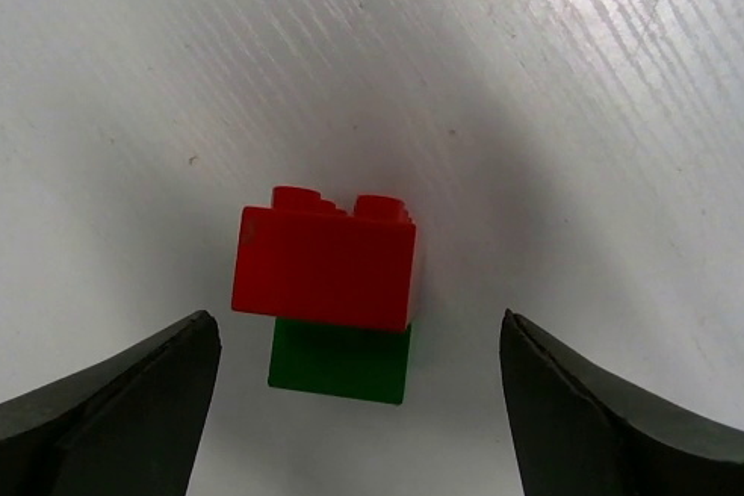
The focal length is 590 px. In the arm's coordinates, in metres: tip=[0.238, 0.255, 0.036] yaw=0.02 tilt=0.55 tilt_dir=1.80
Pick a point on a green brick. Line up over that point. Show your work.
Green brick: at (341, 360)
Where the gripper would land: (357, 327)
Offset right in the image: about -0.002 m
Offset up in the image: about -0.003 m
Image right, in the arm's axes = (cos(yaw), sin(yaw)) = (cos(0.02), sin(0.02)) = (1.000, 0.020)
Image up, in the arm's axes = (-sin(yaw), cos(yaw)) = (-0.020, 1.000)
Move = offset right * image right + offset up * image up = -0.002 * (1.000, 0.020) + (-0.003) * (-0.020, 1.000) = (-0.002, -0.003) m
New position = tip + move = (0.238, 0.255) + (-0.002, -0.003) = (0.236, 0.252) m
Length of the move = sqrt((-0.002)^2 + (-0.003)^2) = 0.004 m
Already lined up (within 0.02 m)? 0.004 < 0.02, so yes
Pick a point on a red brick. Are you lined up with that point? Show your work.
Red brick: at (327, 275)
Where the gripper would land: (357, 327)
Offset right in the image: about 0.001 m
Offset up in the image: about 0.028 m
Image right, in the arm's axes = (cos(yaw), sin(yaw)) = (cos(0.02), sin(0.02)) = (1.000, 0.020)
Image up, in the arm's axes = (-sin(yaw), cos(yaw)) = (-0.020, 1.000)
Move = offset right * image right + offset up * image up = 0.001 * (1.000, 0.020) + 0.028 * (-0.020, 1.000) = (0.000, 0.028) m
New position = tip + move = (0.238, 0.255) + (0.000, 0.028) = (0.238, 0.283) m
Length of the move = sqrt(0.000^2 + 0.028^2) = 0.028 m
Lined up (within 0.02 m)? 0.028 >= 0.02, so no
